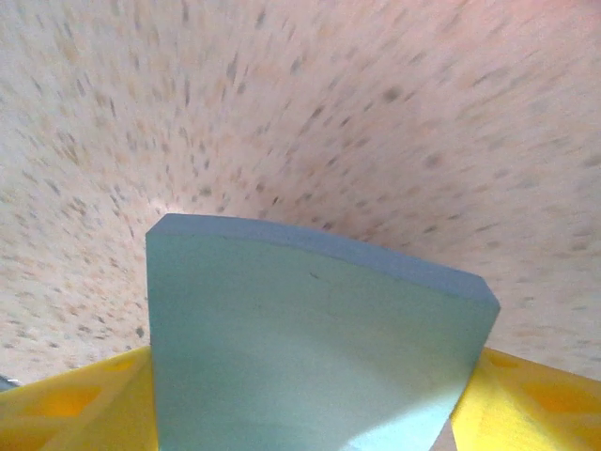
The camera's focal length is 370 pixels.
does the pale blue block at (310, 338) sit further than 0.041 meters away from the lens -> Yes.
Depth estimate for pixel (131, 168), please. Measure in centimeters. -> 13 centimeters.
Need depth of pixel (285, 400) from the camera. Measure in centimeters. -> 9 centimeters.
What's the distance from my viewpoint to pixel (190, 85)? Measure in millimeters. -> 121 millimeters.
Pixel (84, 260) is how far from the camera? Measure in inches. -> 6 inches.
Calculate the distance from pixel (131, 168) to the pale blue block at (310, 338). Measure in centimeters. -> 9 centimeters.
